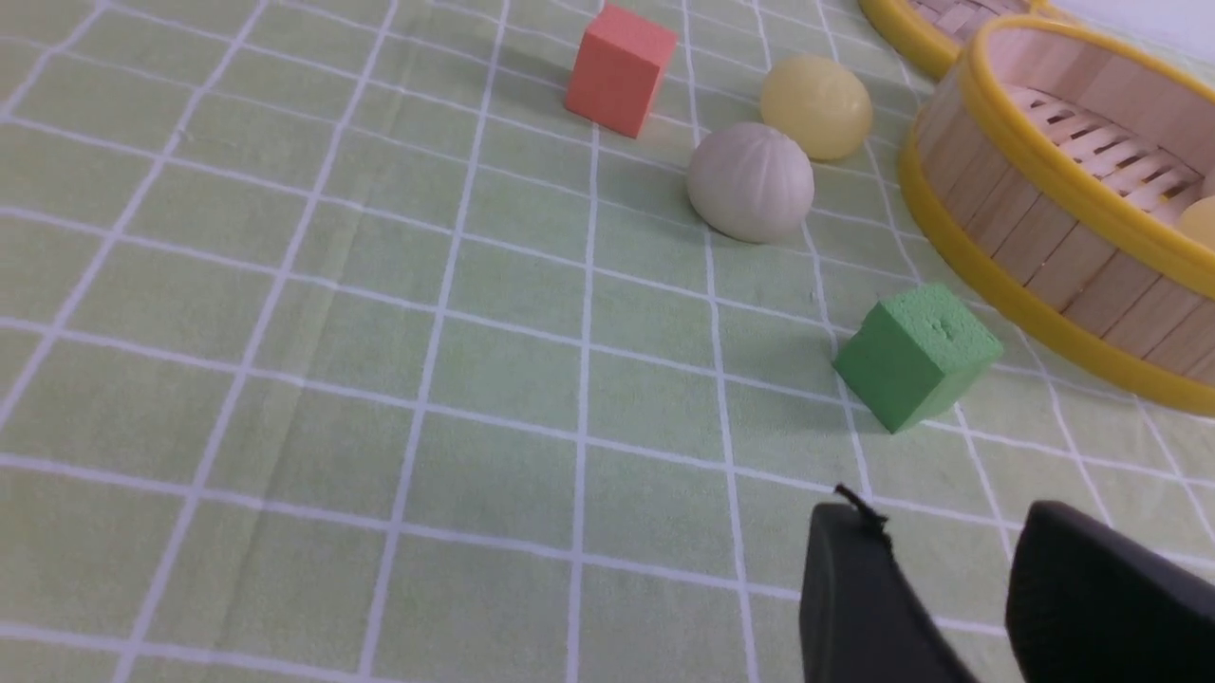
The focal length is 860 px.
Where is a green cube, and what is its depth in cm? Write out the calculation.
Pixel: (922, 349)
Endpoints: (864, 402), (965, 306)
Span in pixels = √((965 − 864)² + (402 − 306)²) = 139 px
Actual span ≈ 4.8 cm
Distance = focal length × actual span ÷ span in pixels = 860 × 4.8 ÷ 139 = 29.7 cm
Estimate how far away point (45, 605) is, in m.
0.182
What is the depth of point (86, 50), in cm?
30.4
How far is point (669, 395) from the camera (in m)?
0.278
